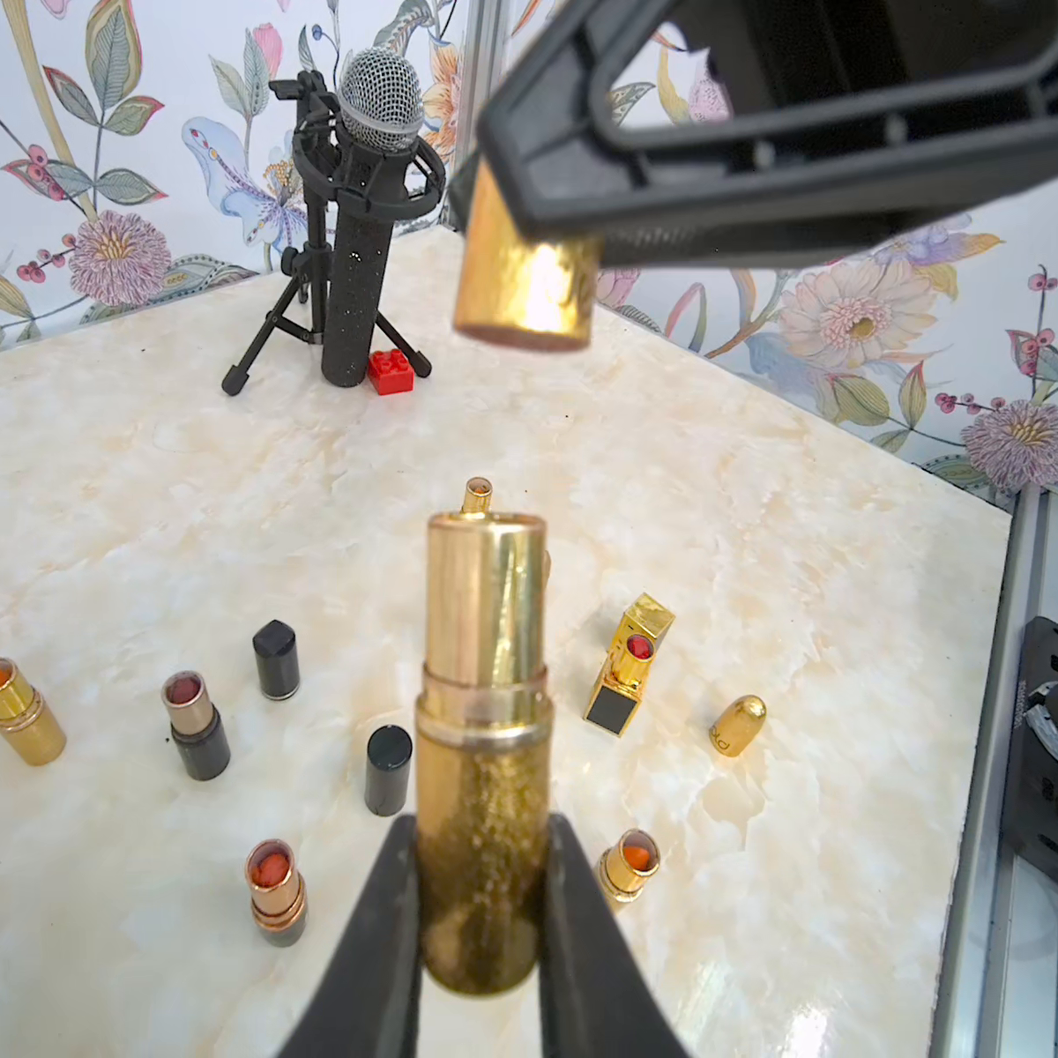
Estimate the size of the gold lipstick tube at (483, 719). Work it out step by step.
True size: about 6.3 cm
Edge pixels: (479, 994), (487, 513)
Apparent size = sqrt((487 - 479)^2 + (994 - 513)^2) = 481 px
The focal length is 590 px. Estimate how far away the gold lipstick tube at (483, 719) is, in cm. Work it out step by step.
Distance = focal length * true size / apparent size = 590 * 6.3 / 481 = 7.7 cm
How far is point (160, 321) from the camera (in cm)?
54.2
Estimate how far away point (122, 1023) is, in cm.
22.1
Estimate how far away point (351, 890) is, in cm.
26.1
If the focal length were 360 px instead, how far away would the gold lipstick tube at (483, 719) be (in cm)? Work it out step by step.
Distance = focal length * true size / apparent size = 360 * 6.3 / 481 = 4.7 cm
